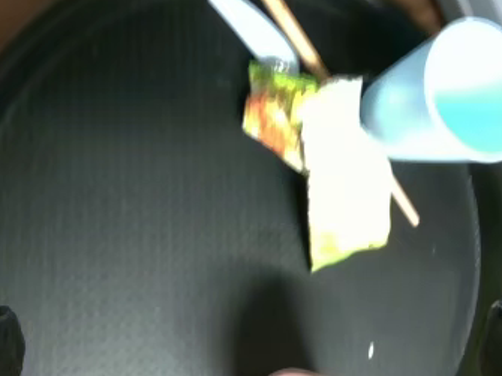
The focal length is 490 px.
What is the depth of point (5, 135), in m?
0.252
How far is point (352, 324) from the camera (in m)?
0.309
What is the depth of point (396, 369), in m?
0.316
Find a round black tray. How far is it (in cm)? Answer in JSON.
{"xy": [114, 214], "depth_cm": 26.8}
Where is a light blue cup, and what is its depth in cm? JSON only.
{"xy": [450, 102], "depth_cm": 32.0}
